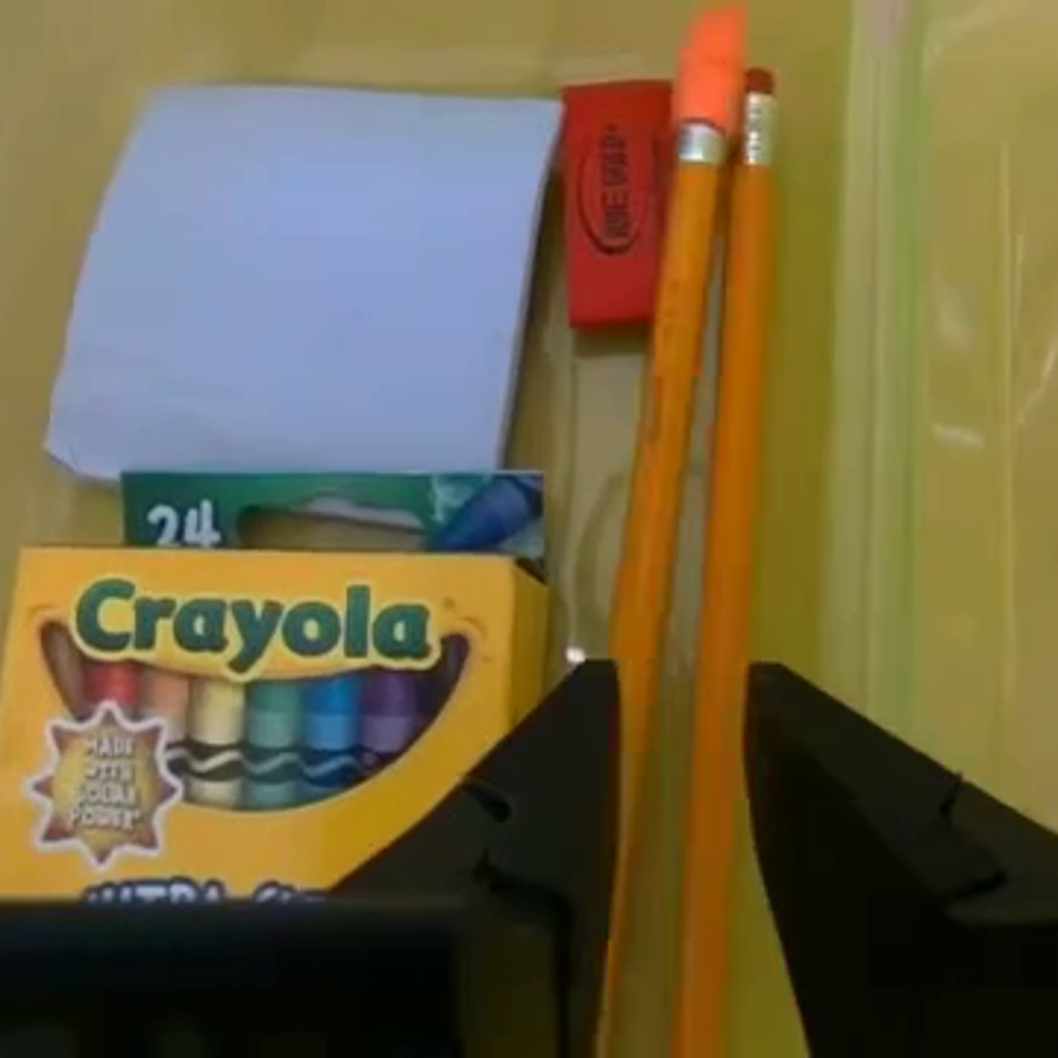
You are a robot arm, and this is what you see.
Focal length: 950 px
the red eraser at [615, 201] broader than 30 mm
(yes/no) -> no
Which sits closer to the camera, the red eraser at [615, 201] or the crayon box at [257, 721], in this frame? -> the crayon box
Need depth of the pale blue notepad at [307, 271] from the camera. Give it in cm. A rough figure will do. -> 16 cm
